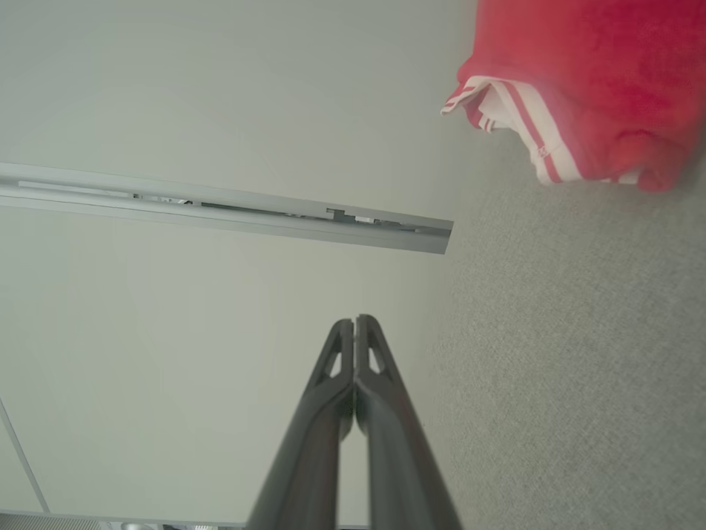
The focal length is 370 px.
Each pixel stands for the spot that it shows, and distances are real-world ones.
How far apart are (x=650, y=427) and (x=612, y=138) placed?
12.0 cm

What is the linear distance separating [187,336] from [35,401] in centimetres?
42.6

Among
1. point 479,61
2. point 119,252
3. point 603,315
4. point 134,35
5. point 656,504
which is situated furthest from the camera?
point 119,252

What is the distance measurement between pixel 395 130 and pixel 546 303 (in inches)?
20.05

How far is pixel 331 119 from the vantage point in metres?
0.641

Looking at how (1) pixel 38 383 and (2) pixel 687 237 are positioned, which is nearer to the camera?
(2) pixel 687 237

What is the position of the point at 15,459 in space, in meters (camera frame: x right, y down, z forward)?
(-0.866, 0.495, 0.862)

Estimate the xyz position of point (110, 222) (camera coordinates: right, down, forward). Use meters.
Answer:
(-0.457, -0.080, 0.688)

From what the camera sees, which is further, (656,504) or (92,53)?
(92,53)

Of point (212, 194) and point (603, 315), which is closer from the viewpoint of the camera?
point (603, 315)

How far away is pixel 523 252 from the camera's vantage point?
0.244 m

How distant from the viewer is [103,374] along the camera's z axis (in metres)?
0.800

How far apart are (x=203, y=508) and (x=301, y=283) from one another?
0.746 metres

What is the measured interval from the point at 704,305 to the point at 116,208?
2.618ft

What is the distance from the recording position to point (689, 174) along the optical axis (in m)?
0.144

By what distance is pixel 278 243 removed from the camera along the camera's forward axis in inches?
28.12

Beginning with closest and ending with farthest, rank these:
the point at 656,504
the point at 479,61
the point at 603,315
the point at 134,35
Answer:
the point at 656,504 → the point at 603,315 → the point at 479,61 → the point at 134,35

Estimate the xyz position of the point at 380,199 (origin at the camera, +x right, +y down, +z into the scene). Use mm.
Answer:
(51, -121, 693)

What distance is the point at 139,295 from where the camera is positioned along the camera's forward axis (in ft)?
2.431

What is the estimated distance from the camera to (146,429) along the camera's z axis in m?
0.858

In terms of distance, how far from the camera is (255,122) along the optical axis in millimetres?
640

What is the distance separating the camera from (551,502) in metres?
0.176

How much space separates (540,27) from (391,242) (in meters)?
0.541
